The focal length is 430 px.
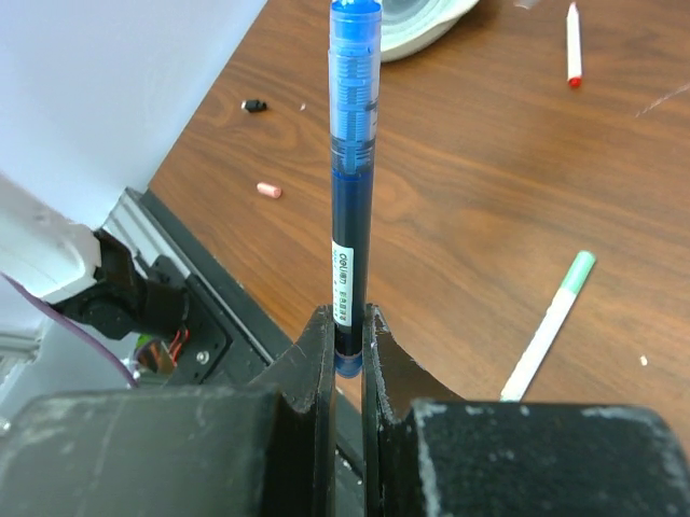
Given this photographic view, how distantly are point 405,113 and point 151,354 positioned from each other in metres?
0.418

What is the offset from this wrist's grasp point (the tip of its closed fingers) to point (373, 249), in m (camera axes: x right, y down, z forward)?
(0.020, -0.033, 0.255)

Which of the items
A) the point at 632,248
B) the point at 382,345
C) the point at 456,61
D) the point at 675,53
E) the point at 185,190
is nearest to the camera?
the point at 382,345

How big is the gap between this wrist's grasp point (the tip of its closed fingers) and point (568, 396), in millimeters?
211

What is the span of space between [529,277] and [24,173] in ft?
2.195

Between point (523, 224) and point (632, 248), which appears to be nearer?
point (632, 248)

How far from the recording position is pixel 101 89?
594mm

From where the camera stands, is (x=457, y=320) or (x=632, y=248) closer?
(x=632, y=248)

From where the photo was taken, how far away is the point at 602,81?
1.102 feet

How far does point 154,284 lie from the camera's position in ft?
1.540

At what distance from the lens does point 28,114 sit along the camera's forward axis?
55.7 cm

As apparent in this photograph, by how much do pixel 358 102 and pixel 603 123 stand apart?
31.9 cm

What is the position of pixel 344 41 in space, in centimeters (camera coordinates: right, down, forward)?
(-0.2, -4.1, 7.7)

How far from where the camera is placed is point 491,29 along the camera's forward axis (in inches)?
16.13

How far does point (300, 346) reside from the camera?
0.106 metres

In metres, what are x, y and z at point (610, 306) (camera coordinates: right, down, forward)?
(0.175, 0.028, 0.286)

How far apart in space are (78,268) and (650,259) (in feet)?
1.483

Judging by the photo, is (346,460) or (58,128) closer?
(346,460)

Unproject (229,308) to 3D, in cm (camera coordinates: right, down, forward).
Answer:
(-14.3, 5.0, 48.7)

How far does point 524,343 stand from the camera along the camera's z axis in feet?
1.012

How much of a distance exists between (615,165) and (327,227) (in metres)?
0.261

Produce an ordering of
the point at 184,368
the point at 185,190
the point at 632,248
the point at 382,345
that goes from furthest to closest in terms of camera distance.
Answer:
the point at 185,190 > the point at 184,368 > the point at 632,248 > the point at 382,345

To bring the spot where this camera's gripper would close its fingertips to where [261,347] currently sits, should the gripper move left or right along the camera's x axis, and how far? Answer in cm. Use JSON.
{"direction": "left", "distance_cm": 9.5}

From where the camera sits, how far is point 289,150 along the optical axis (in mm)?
514

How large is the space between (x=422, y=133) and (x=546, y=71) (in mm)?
119

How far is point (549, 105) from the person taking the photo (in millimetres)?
354

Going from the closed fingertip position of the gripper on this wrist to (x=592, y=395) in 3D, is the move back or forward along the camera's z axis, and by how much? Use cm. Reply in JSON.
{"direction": "forward", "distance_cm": 12.7}
